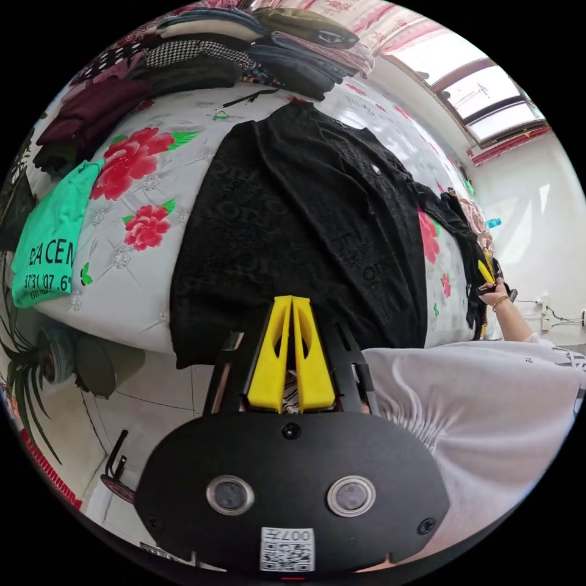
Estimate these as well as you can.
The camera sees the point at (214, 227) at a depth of 20 cm.
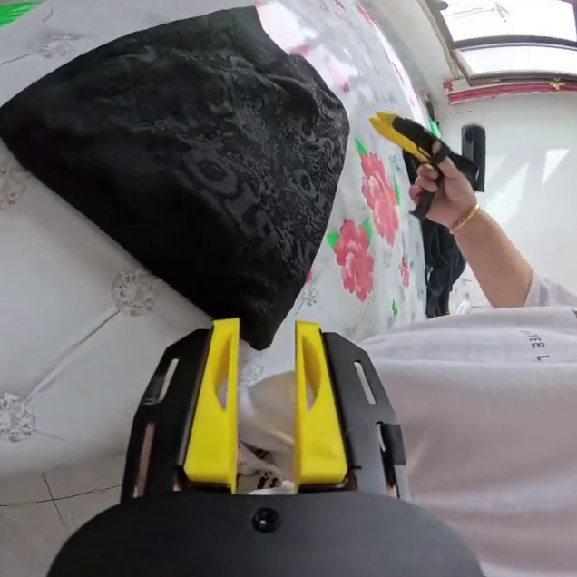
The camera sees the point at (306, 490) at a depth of 5 cm.
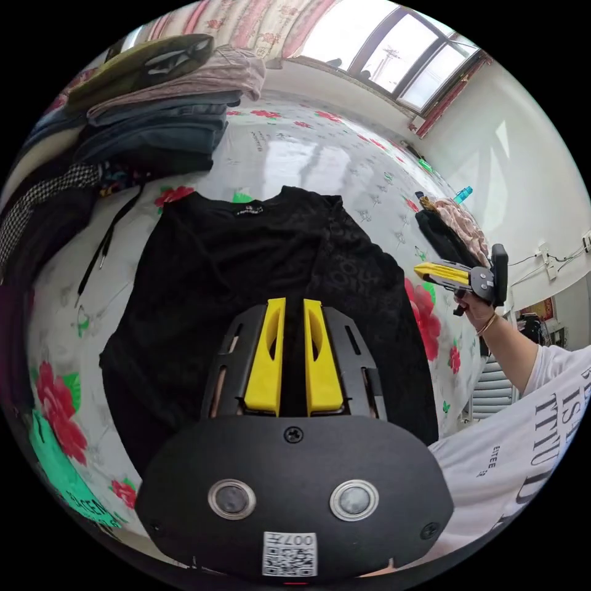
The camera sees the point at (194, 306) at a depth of 18 cm.
